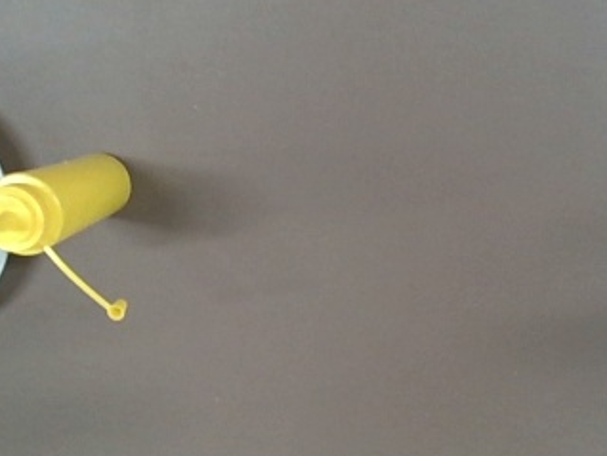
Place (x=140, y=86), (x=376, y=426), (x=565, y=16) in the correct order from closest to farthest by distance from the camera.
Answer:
(x=565, y=16) < (x=140, y=86) < (x=376, y=426)

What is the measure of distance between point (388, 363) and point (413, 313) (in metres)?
0.04

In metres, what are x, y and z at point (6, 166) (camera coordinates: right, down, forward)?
(-0.225, -0.046, 0.568)

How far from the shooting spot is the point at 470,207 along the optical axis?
0.54 meters

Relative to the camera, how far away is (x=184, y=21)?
0.53 m

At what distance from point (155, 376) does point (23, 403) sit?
0.381ft

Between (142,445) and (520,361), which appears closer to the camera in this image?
(520,361)

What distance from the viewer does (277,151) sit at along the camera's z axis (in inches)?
21.53

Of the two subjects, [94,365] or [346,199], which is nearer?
[346,199]

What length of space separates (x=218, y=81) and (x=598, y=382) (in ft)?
1.21

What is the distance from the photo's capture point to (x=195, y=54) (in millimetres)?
538

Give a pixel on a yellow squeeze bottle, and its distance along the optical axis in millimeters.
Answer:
(56, 201), 452 millimeters

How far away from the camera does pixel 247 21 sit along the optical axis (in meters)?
0.53

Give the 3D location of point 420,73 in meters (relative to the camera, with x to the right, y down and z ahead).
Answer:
(0.084, -0.109, 0.527)

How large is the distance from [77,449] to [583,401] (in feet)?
1.36

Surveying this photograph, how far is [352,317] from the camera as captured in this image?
57.0cm

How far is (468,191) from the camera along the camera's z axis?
541 mm

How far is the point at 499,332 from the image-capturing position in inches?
22.13
